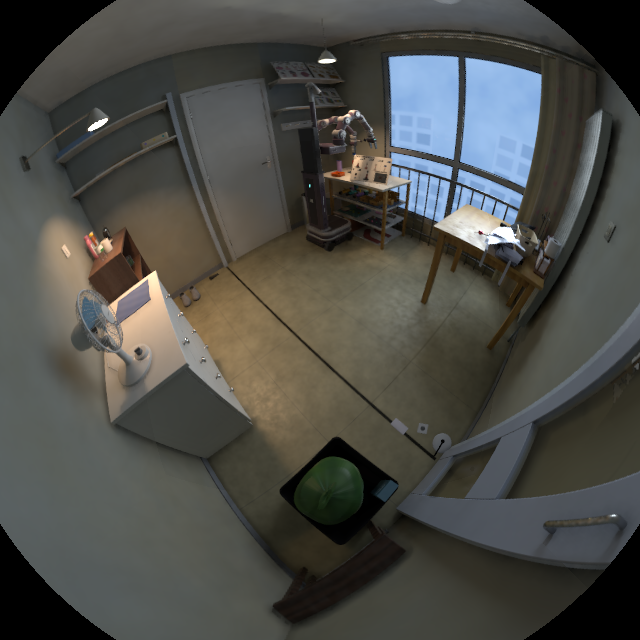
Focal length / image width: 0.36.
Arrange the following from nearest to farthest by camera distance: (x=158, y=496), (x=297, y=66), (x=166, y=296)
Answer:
(x=158, y=496)
(x=166, y=296)
(x=297, y=66)

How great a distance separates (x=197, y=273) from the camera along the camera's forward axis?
2355 millimetres

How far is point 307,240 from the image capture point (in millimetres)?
2660

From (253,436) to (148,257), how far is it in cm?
199.9

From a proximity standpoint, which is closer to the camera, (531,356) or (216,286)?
(531,356)

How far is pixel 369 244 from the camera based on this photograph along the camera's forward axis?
253.6cm

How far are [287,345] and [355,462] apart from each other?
0.982 metres

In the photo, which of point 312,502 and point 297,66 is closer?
point 312,502

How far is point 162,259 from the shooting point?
1.957 meters

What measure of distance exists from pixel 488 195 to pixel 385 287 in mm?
1402

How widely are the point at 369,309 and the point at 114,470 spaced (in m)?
1.935

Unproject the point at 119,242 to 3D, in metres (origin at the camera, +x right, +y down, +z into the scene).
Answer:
(-1.478, -0.571, 1.157)

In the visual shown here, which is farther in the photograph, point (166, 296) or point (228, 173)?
point (228, 173)

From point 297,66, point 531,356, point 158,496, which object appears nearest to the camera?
point 158,496

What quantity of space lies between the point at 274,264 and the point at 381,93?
236.5cm

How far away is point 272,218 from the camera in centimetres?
262.8

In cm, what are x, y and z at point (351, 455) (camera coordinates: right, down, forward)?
(18.5, 79.6, 117.3)

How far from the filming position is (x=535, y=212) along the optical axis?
3.719 feet

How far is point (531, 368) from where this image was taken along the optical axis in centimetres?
78.8

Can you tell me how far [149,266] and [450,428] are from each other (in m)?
2.988

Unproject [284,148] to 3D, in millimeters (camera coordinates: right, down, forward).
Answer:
(-414, -2002, 2126)

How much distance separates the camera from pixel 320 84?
1741 millimetres

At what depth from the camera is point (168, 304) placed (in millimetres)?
1121
